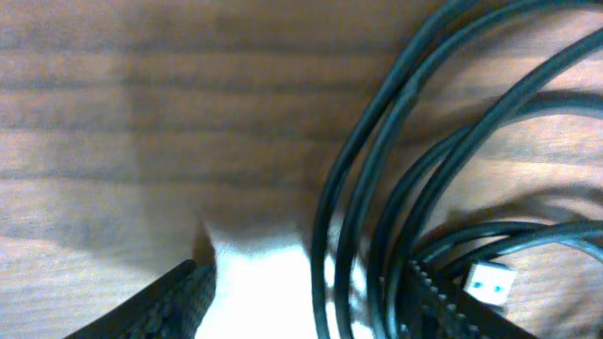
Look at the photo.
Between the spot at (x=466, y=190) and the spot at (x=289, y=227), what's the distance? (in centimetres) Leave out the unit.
5.5
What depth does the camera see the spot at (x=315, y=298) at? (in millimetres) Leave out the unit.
98
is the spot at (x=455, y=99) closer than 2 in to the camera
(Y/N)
N
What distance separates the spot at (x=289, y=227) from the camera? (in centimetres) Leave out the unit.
9.3
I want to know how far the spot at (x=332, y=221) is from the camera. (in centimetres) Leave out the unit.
9.3
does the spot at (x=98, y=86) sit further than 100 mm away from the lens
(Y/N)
N
